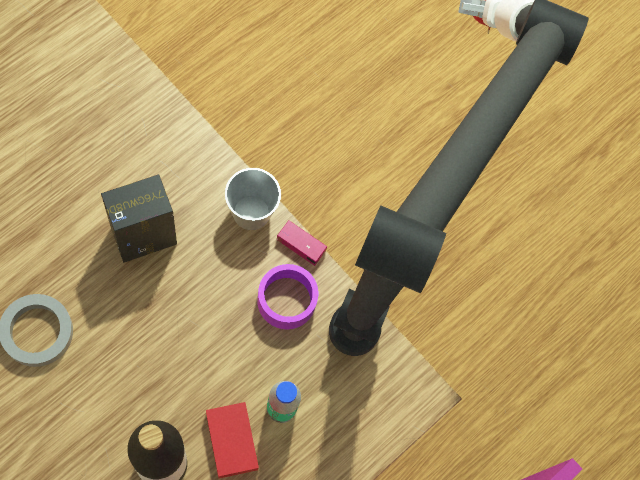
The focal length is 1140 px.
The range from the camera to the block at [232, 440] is 171 centimeters.
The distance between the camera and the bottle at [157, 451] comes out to 147 centimeters.
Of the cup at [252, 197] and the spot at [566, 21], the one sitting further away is the cup at [252, 197].
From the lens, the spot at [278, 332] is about 180 centimeters away.
